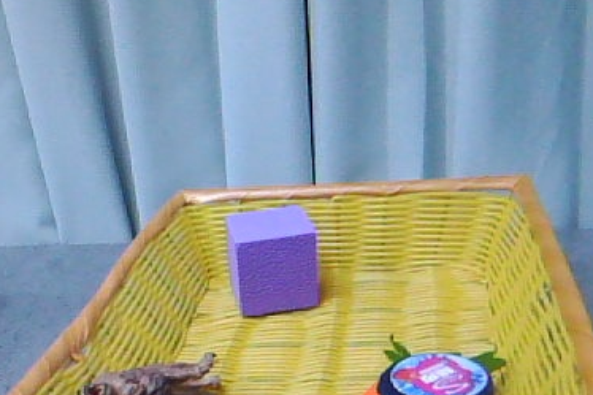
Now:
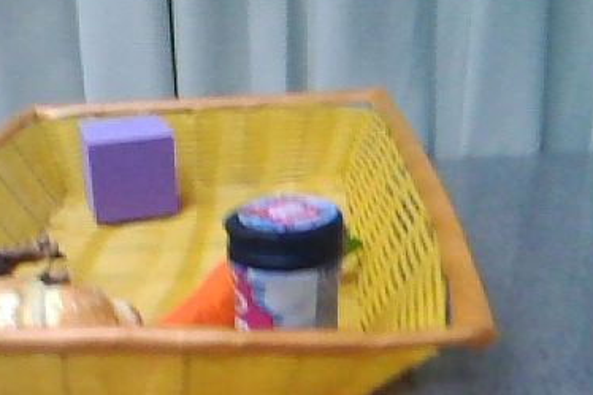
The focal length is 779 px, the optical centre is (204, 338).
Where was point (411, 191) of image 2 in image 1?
[558, 320]
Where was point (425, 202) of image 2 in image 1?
[573, 342]
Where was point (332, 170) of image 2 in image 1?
[471, 256]
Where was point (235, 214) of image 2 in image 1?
[388, 376]
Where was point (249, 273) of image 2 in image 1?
out of view
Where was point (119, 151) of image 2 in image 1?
[265, 248]
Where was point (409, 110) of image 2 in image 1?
[553, 176]
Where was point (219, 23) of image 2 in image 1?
[359, 96]
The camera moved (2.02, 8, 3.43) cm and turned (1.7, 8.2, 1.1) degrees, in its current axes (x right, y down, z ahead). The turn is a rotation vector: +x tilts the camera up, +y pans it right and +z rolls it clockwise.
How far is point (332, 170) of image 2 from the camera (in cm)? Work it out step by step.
Match in image 1: (471, 256)
Lens distortion: small
With the camera's turn undone = (471, 256) rotated by (-1.7, -8.2, -1.1) degrees = (350, 278)
Parallax in y = 278 - 170 = 108 px
Pixels from centre = 278 - 338 = -60 px
Depth = (focal length × move down - pixels from centre × move ahead) / parallax = (779 × 8 - (-60) × 3.43) / 108 = (6232 - (-205.8)) / 108 = 6437.8 / 108 = 59.6 cm
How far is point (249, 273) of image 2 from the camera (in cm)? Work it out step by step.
Match in image 1: out of view, so can't triangulate
Estimated depth ≈ 31.0 cm
